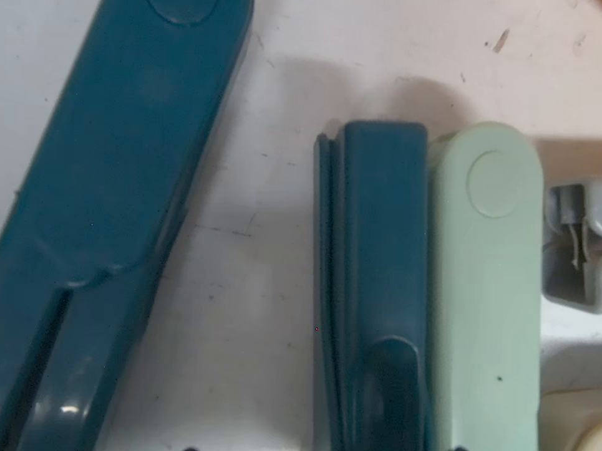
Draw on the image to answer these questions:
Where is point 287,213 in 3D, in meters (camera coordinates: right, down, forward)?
(-0.004, -0.003, 0.126)

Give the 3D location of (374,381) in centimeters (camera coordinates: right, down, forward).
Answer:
(1.7, 3.4, 9.6)

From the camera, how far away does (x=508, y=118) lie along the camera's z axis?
0.439ft

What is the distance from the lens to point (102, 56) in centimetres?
9.5

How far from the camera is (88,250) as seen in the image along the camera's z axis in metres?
0.10

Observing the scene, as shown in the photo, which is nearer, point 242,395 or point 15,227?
point 15,227

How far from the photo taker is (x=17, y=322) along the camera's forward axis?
9.5cm

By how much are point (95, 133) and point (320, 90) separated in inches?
2.47

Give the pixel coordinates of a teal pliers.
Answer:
[373, 319]

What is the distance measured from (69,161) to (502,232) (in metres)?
0.10

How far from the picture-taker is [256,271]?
12.6 cm

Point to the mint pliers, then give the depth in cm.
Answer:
(483, 286), 10.6 cm

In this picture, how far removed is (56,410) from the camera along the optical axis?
9.9 cm

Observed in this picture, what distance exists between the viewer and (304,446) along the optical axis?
0.13 m

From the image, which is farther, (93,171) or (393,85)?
(393,85)

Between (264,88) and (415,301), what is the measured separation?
7.2 cm

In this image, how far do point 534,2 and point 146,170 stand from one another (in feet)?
0.42

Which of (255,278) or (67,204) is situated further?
(255,278)

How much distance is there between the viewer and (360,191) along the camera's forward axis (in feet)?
0.31
